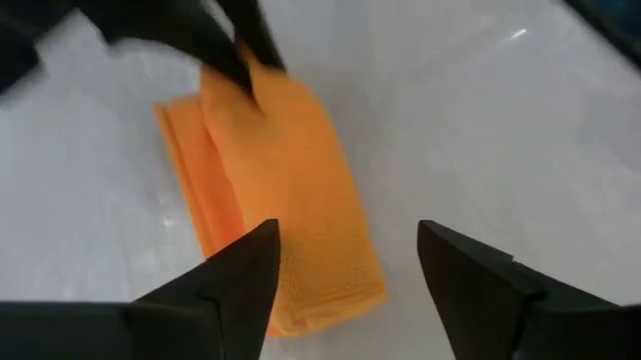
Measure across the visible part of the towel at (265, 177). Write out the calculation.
True size ~ 12.5 cm
Edge pixels: (234, 84), (316, 330)
Apparent size = sqrt((316 - 234)**2 + (330 - 84)**2) = 259 px
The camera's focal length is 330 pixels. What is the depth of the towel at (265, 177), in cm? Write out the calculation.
Distance from the camera = focal length * true size / apparent size = 330 * 12.5 / 259 = 15.9 cm
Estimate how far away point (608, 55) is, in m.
0.172
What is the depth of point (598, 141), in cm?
15.9
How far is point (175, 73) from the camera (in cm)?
22.3
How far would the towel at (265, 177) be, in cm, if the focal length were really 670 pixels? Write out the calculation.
Distance from the camera = focal length * true size / apparent size = 670 * 12.5 / 259 = 32.3 cm
